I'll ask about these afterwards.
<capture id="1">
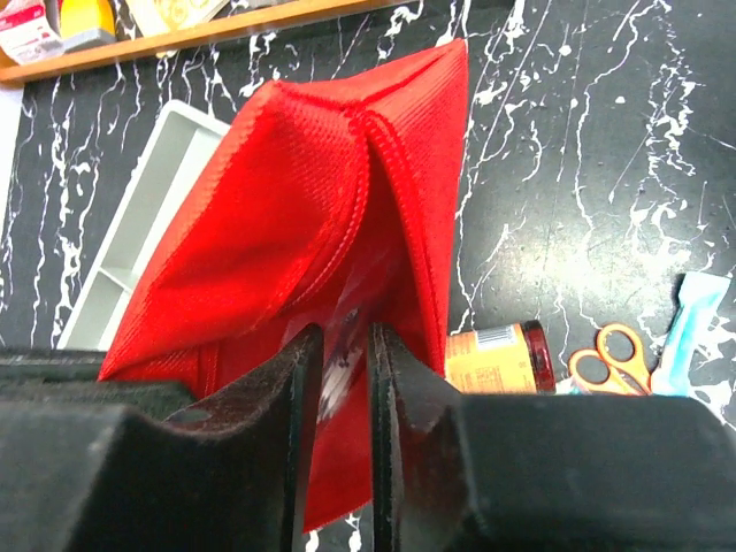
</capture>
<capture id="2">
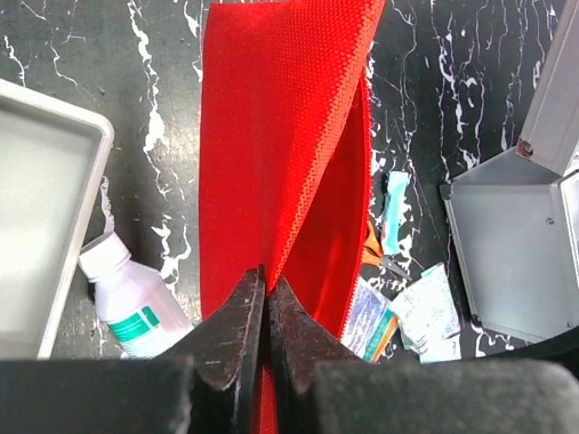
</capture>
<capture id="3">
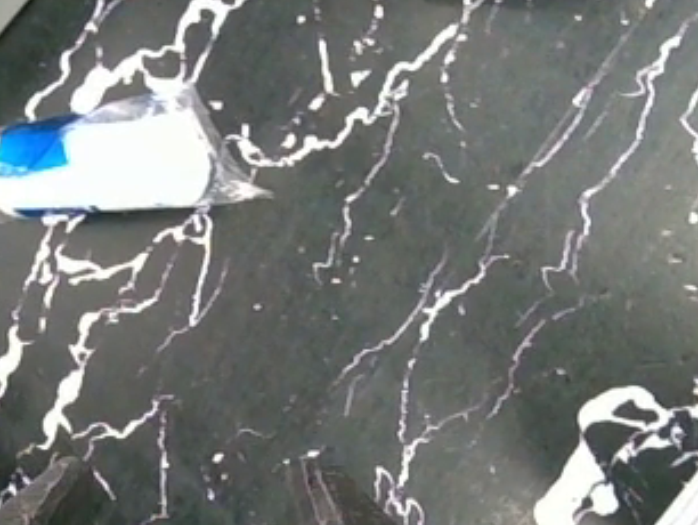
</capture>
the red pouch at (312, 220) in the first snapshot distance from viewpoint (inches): 4.0
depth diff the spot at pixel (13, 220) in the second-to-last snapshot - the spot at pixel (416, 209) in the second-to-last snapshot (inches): -6.5
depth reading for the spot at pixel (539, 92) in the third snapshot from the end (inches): 11.6
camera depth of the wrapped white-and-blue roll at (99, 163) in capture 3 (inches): 11.4
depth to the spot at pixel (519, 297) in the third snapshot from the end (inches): 11.5
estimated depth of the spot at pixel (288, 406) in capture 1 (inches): 3.3
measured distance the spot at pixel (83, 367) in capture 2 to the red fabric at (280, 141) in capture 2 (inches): 4.0
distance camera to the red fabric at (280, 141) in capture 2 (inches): 5.0
